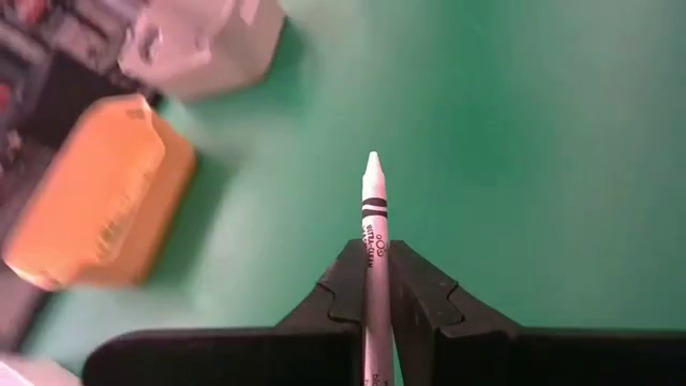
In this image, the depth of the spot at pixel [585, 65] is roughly 10 inches.
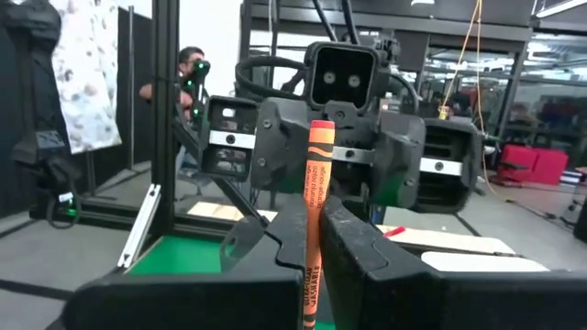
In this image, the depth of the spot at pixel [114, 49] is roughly 102 inches.
